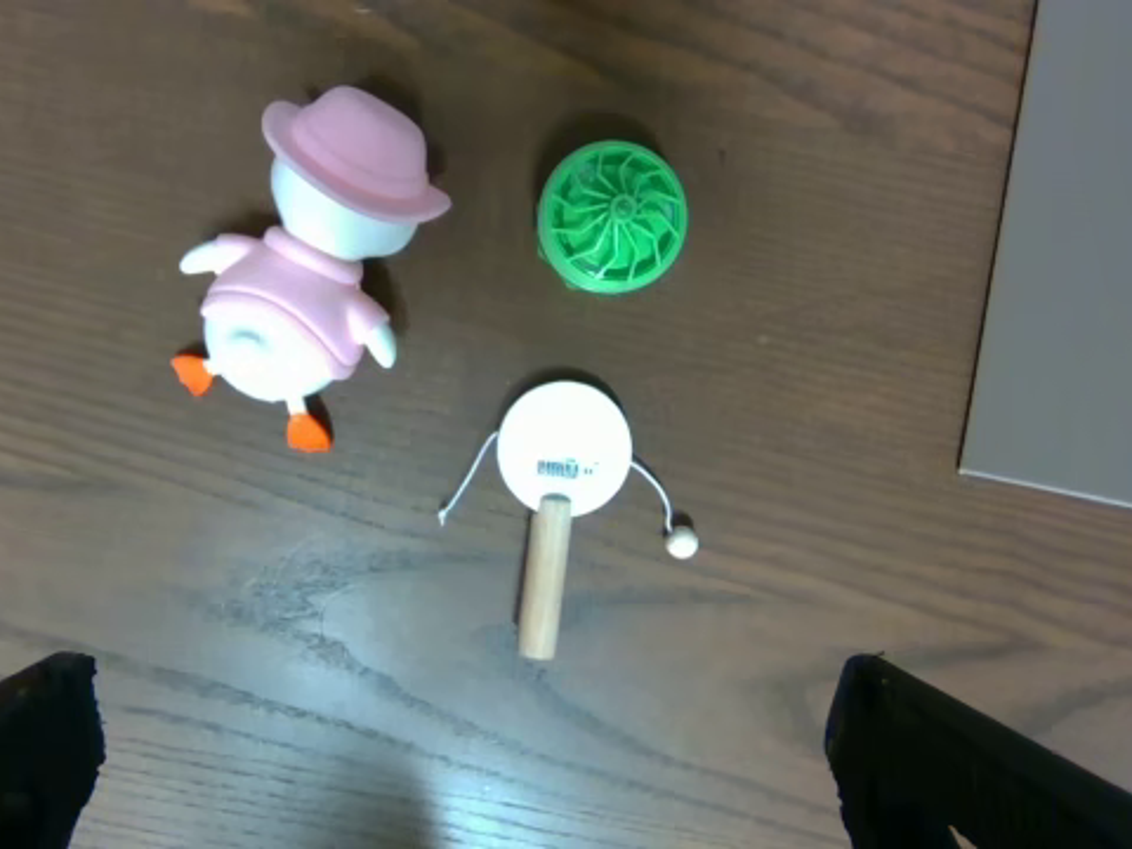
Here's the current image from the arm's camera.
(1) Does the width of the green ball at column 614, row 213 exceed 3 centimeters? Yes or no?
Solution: yes
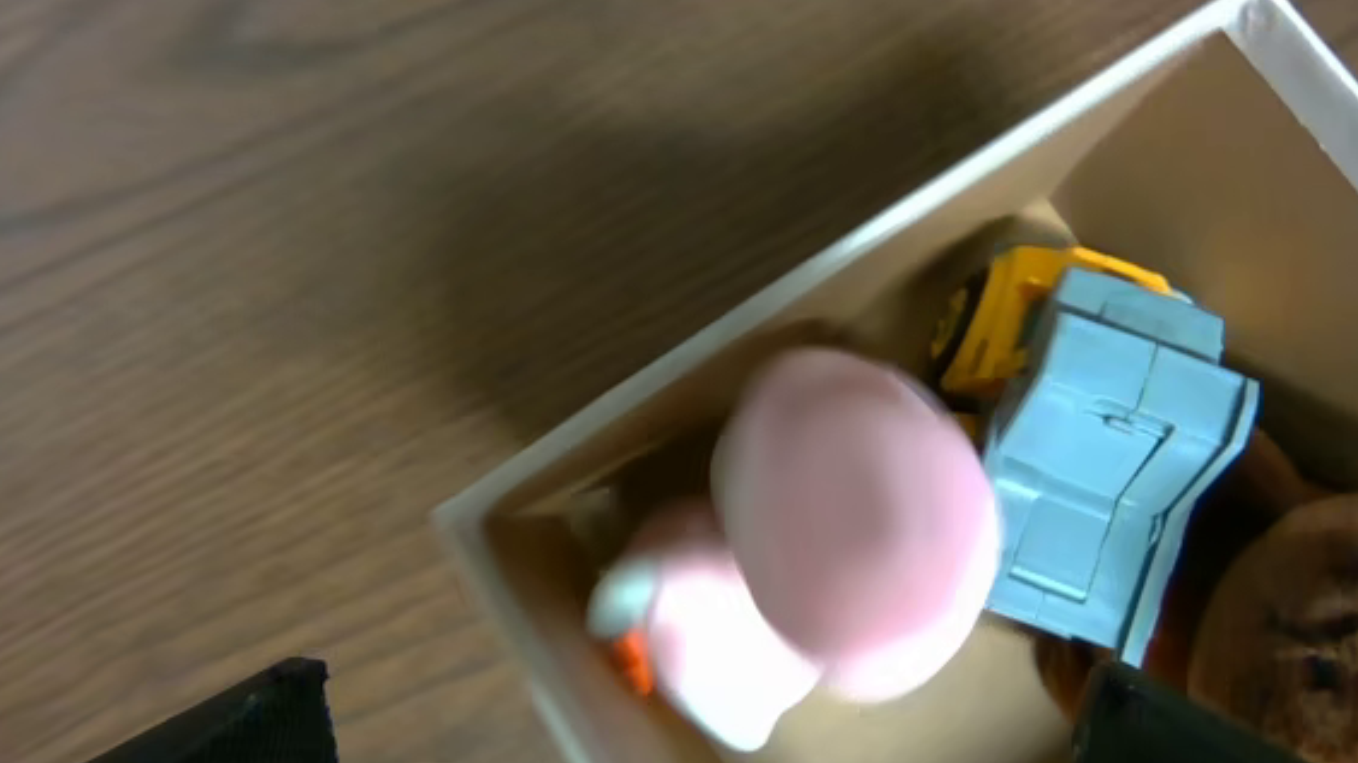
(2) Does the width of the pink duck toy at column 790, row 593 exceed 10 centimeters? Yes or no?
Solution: no
